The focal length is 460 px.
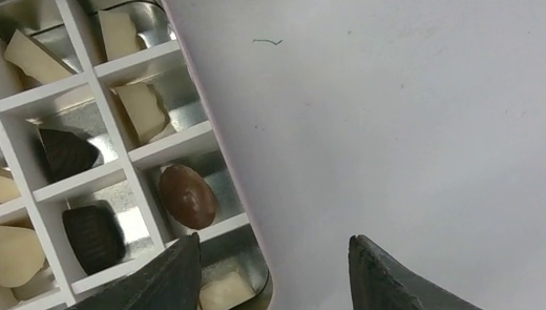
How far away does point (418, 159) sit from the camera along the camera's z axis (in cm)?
27.0

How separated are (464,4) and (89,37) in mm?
216

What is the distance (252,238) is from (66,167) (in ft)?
0.322

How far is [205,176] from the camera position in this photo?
250 mm

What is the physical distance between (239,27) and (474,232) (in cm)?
18.5

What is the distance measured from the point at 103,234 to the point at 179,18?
0.127 m

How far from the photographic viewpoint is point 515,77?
0.282 meters

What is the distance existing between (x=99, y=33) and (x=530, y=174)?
26.1 centimetres

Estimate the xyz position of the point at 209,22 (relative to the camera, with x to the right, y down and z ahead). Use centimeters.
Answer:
(-3.6, -7.5, 26.6)

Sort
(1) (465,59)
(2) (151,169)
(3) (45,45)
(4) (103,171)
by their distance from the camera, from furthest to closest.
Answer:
(1) (465,59)
(3) (45,45)
(2) (151,169)
(4) (103,171)

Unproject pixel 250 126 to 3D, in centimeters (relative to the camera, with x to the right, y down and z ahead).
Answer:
(-1.3, -1.6, 26.2)

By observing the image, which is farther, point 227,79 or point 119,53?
point 227,79

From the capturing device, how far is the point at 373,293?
10.8 cm

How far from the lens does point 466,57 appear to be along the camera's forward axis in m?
0.280

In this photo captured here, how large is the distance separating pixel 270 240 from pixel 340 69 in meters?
0.107

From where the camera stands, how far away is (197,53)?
264 mm

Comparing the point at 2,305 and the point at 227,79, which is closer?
the point at 2,305

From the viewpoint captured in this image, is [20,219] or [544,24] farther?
[544,24]

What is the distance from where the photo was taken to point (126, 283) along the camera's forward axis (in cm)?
10.0

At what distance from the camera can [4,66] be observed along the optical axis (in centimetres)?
22.7

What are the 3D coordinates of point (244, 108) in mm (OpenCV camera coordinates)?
(-16, -26, 263)

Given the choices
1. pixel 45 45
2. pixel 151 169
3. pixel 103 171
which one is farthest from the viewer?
pixel 45 45

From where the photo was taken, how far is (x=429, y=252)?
0.266m
